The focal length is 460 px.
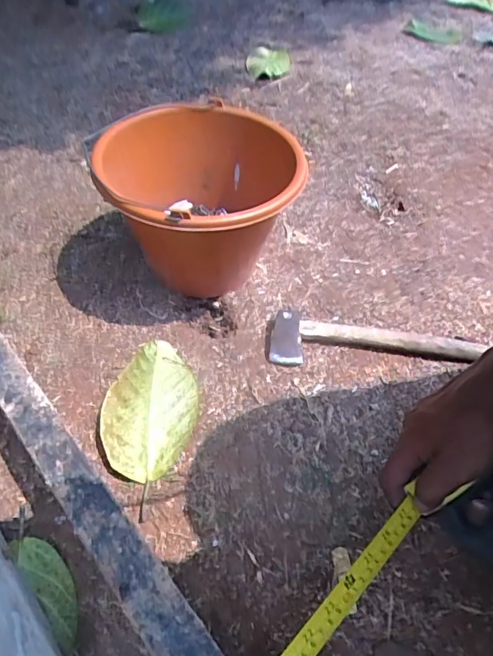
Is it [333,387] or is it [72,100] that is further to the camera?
[72,100]

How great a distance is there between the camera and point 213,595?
1.327 feet

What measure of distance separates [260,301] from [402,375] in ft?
0.682

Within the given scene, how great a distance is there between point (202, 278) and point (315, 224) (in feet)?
0.839

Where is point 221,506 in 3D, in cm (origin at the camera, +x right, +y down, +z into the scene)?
(-2.4, 17.4, 44.9)

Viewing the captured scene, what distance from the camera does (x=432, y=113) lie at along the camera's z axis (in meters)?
1.020

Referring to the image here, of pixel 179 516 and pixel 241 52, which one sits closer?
pixel 179 516

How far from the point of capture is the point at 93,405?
1.730 ft

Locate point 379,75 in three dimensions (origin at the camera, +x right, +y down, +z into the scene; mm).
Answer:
(327, -623, 1140)

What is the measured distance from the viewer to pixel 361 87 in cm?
109.2

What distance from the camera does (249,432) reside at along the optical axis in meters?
0.505

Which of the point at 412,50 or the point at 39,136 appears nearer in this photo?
the point at 39,136

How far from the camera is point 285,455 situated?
486 mm

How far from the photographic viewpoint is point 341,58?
1206 mm

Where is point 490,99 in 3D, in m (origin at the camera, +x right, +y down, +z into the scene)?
(0.554, -0.519, 1.051)

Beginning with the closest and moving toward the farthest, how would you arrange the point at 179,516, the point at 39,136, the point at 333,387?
the point at 179,516 → the point at 333,387 → the point at 39,136

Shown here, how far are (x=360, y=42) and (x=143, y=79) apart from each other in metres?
0.658

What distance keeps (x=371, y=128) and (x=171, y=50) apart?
0.603 m

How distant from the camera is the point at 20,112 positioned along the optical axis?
94.1 centimetres

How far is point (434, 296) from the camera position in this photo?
65.2 centimetres

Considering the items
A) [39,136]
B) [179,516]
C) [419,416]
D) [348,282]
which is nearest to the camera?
[419,416]

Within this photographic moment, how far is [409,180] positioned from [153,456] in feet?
2.198

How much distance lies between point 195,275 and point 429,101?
0.803 metres
